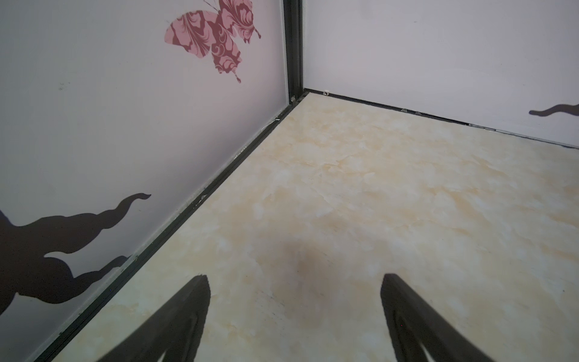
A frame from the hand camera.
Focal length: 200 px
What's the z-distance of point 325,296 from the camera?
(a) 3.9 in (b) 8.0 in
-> (b)
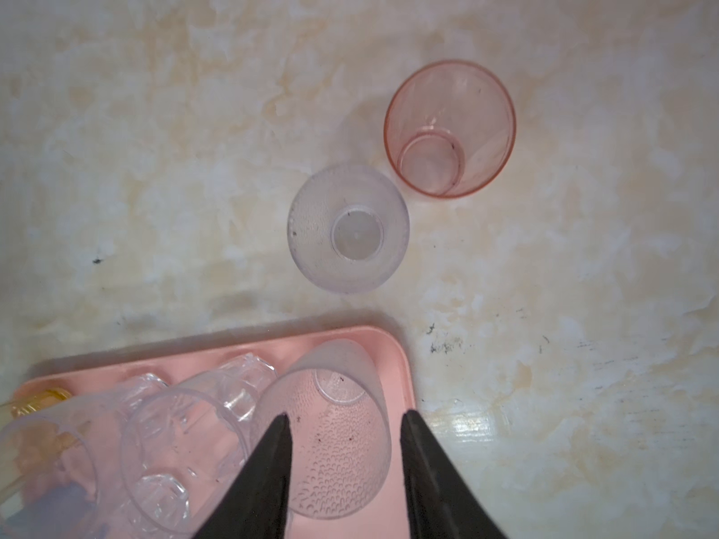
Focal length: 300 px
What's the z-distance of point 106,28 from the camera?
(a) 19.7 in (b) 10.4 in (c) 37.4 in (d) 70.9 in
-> (b)
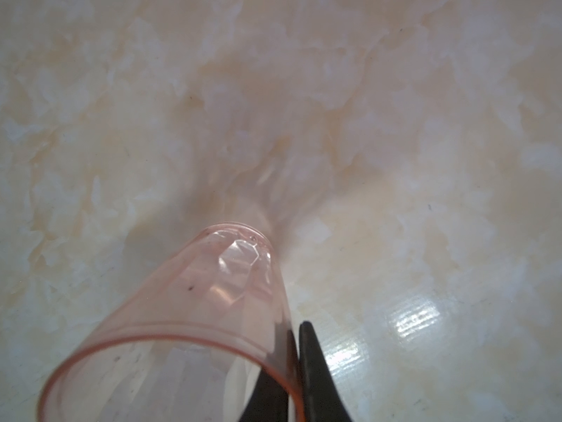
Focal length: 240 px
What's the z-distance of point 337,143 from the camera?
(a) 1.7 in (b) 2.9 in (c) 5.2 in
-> (c)
